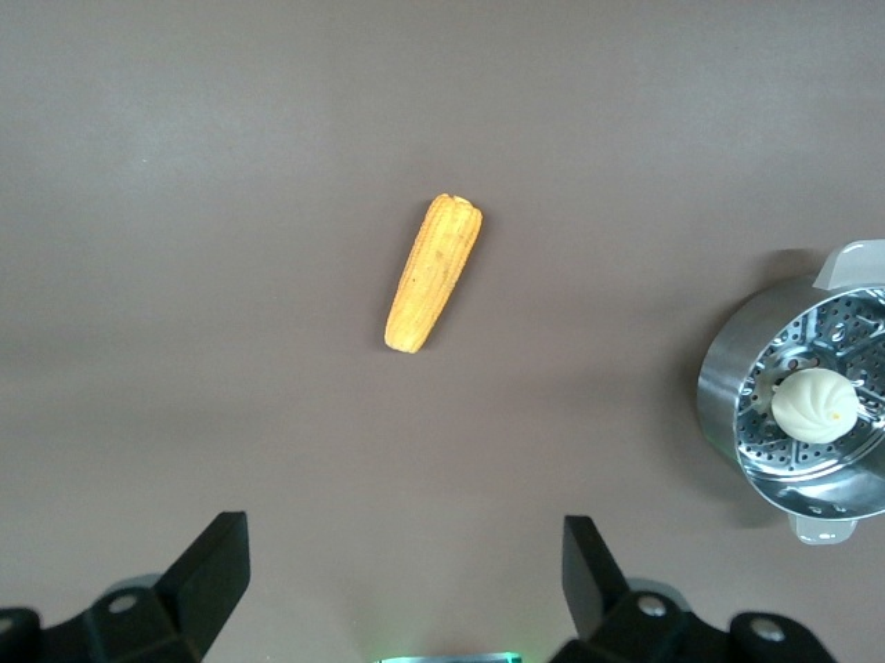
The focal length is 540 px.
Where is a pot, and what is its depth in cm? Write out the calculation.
Pixel: (822, 321)
Opposite edges: (790, 279), (790, 525)
Size in pixels = 525 - 279 = 246 px
Actual size ~ 26.2 cm
Distance from the camera = focal length * actual size / size in pixels = 540 * 26.2 / 246 = 57.5 cm
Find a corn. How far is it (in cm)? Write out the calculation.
Pixel: (450, 228)
Opposite edges: (397, 350), (462, 199)
Size in pixels = sqrt((462 - 397)**2 + (350 - 199)**2) = 164 px
Actual size ~ 15.5 cm
Distance from the camera = focal length * actual size / size in pixels = 540 * 15.5 / 164 = 51.0 cm
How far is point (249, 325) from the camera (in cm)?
54.6
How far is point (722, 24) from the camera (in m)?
0.48
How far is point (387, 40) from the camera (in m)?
0.48
